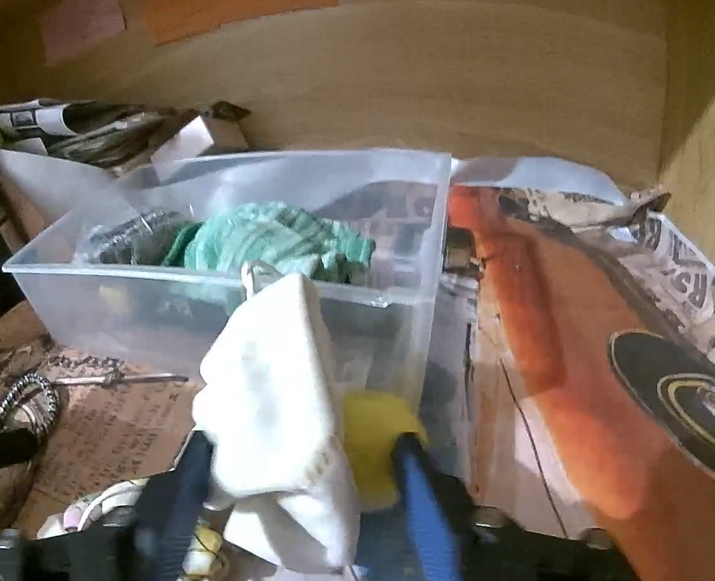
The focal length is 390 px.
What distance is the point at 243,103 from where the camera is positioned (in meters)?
0.36

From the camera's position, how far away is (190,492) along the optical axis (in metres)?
0.08

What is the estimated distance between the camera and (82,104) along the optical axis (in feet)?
0.91

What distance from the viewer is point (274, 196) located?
325mm

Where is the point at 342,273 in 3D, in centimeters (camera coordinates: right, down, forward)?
(-0.6, -0.8, 17.2)

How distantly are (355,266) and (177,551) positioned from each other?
13.7cm

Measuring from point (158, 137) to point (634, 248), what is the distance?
0.45m

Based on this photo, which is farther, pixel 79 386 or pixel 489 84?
pixel 489 84

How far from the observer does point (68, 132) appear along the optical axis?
0.27 meters

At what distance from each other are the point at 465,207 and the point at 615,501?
28.4cm

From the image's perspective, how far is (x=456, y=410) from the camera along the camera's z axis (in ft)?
0.56

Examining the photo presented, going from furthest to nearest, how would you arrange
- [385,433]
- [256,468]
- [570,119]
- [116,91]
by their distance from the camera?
[116,91] > [570,119] > [385,433] > [256,468]

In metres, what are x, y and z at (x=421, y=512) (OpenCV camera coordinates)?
(0.017, 0.052, 0.082)

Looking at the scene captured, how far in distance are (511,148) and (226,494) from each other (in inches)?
14.26

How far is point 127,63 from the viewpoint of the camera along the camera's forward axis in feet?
1.11

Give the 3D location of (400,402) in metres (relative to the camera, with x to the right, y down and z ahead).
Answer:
(0.014, 0.035, 0.123)

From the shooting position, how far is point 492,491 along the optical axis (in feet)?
0.44

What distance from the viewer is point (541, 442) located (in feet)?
0.49

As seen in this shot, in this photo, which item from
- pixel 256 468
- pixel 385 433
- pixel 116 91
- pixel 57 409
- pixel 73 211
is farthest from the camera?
pixel 116 91

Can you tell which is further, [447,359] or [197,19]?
[197,19]

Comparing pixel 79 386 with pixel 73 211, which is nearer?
pixel 79 386

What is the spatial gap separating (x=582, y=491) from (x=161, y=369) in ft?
0.72

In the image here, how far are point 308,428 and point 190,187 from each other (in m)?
0.28
